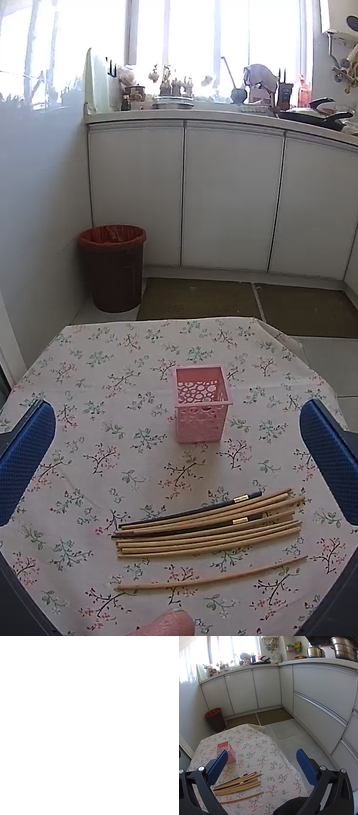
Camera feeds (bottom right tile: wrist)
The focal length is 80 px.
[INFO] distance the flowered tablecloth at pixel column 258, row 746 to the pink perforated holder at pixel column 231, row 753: 17.6 cm
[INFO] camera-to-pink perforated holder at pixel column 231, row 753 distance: 37.8 cm
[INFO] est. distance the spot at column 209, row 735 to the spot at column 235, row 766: 91.1 cm
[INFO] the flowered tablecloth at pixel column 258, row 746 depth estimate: 50.0 cm
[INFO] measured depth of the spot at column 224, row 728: 113.4 cm
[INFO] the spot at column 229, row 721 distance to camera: 129.0 cm
